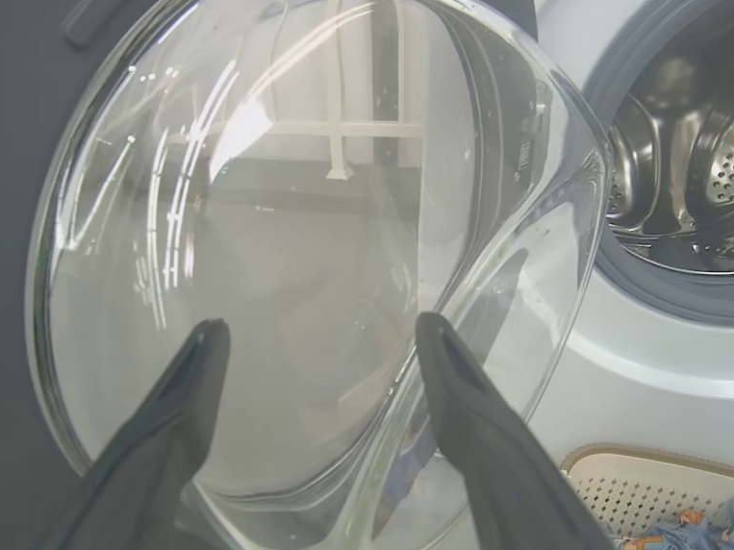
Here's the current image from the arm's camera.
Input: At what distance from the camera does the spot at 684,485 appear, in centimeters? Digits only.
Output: 54.1
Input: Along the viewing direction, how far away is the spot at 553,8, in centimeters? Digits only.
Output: 35.5
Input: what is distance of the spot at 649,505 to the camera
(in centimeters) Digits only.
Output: 56.3
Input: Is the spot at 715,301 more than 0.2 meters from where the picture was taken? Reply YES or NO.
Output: YES
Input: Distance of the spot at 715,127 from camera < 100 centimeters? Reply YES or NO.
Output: YES
